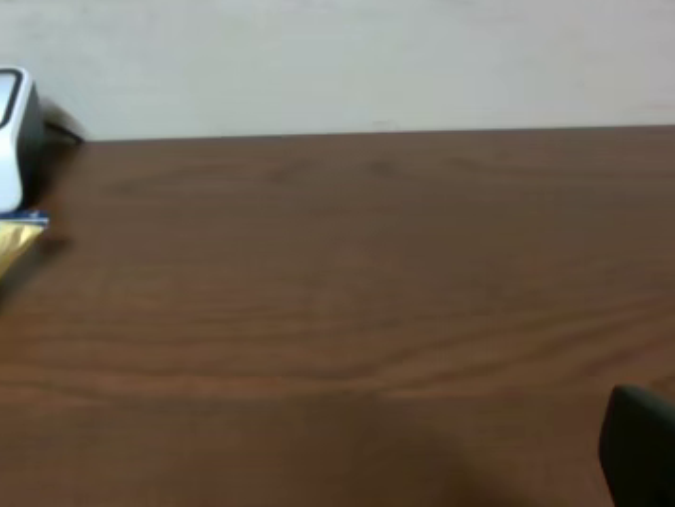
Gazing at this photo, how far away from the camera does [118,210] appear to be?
478mm

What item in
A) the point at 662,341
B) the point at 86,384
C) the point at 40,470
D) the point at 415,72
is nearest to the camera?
the point at 40,470

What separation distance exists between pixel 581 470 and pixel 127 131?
490 millimetres

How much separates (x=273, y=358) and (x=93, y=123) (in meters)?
0.37

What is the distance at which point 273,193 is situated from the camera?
0.51 m

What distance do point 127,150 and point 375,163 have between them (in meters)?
0.24

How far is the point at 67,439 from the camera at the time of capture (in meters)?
0.29

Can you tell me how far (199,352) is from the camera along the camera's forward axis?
346 mm

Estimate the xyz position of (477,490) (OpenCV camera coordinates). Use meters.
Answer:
(0.060, 0.104, 0.279)

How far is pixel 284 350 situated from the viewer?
13.78 inches

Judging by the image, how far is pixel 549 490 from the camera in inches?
11.07

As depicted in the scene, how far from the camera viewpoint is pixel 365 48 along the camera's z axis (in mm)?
571

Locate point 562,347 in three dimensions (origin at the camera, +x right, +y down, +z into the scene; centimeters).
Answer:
(12.5, 5.2, 36.0)

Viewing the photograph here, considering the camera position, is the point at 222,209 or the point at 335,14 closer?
the point at 222,209

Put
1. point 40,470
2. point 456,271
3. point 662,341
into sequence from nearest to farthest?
point 40,470 → point 662,341 → point 456,271

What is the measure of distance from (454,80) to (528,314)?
294 mm

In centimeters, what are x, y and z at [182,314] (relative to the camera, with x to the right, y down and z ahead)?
(-9.6, 3.8, 37.3)

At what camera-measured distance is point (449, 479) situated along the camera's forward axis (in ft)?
0.93

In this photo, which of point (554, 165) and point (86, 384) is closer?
point (86, 384)

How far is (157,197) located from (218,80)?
0.14m

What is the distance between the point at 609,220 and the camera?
0.48 metres

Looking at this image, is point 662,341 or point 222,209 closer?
point 662,341

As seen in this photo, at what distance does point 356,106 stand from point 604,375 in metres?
0.35
